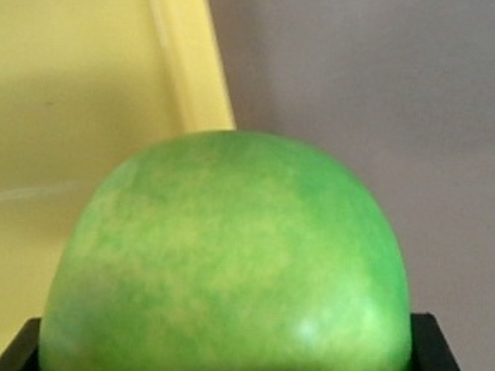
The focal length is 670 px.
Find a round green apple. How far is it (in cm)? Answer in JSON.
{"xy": [224, 316], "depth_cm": 11.6}
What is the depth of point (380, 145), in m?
0.308
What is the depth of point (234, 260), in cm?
12.0
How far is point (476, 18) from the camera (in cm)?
28.4
